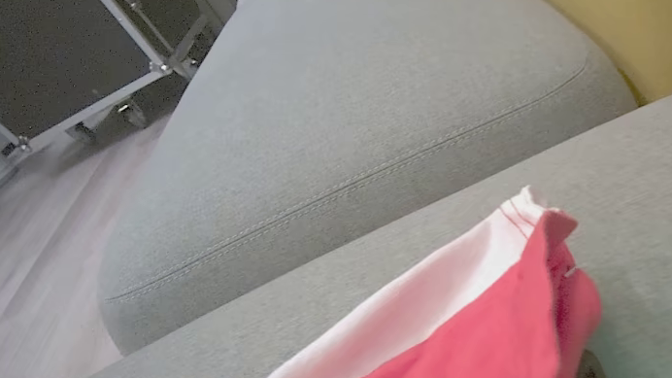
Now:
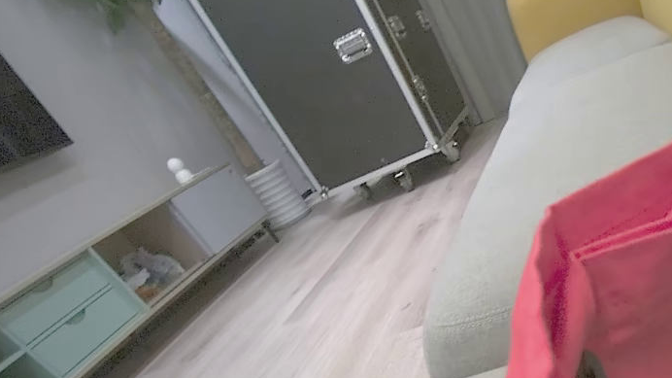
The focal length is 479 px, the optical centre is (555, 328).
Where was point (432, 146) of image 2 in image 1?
[160, 67]
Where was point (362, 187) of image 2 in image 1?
[79, 130]
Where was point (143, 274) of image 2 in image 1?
out of view
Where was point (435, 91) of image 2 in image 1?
out of view
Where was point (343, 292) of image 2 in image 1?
[69, 267]
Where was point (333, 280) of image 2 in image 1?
[55, 255]
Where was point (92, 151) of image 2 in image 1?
out of view
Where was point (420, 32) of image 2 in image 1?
out of view
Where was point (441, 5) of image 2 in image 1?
out of view
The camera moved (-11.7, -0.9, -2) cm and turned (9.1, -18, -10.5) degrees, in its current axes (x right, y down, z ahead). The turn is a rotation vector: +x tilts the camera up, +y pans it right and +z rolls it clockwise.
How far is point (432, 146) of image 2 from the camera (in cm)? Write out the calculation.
In image 1: (160, 67)
Lens distortion: too large to triangulate
Depth ≈ 239.3 cm
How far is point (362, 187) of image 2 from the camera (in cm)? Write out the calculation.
In image 1: (79, 130)
Lens distortion: too large to triangulate
Depth ≈ 290.1 cm
